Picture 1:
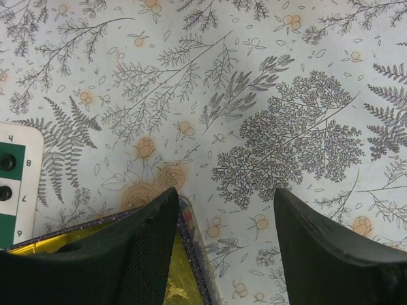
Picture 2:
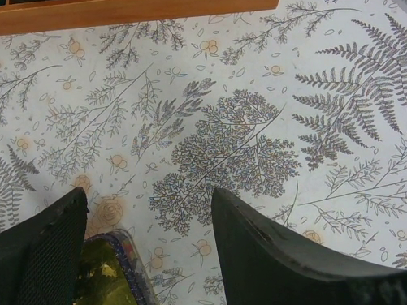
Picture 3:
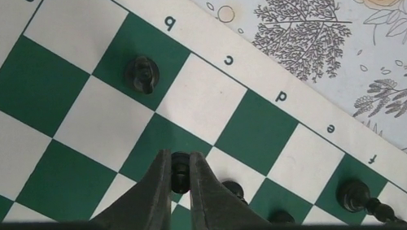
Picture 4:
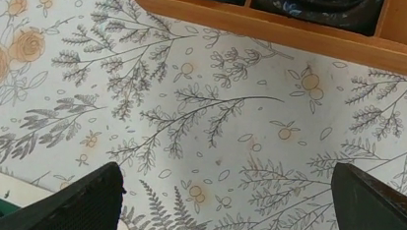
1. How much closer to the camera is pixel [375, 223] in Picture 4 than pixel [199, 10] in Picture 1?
188 mm
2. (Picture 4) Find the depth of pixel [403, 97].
About 291 mm
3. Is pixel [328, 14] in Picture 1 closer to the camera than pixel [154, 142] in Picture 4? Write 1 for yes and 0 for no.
1
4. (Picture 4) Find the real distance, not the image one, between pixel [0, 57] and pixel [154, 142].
About 157 mm
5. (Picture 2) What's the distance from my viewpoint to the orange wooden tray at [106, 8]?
About 327 mm
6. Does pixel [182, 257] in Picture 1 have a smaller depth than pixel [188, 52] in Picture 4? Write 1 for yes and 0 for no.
1
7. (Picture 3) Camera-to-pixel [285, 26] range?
About 194 mm
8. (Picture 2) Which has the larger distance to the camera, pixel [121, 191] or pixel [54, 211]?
Pixel [121, 191]
